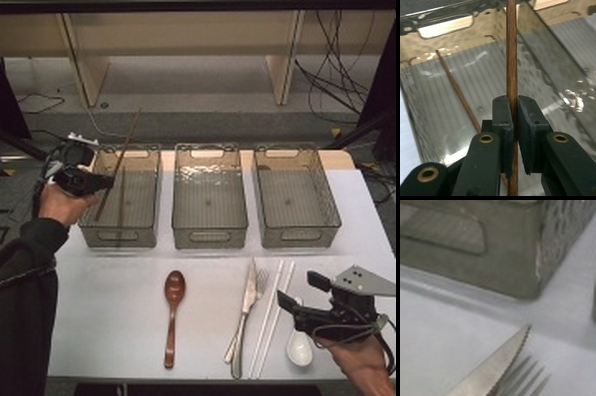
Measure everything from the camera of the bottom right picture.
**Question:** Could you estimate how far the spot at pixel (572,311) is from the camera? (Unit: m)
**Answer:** About 0.301m.

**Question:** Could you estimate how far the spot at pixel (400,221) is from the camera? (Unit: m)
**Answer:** About 0.320m.

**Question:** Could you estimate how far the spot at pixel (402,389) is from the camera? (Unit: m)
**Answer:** About 0.258m.

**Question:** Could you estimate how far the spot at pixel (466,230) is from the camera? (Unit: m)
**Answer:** About 0.307m.

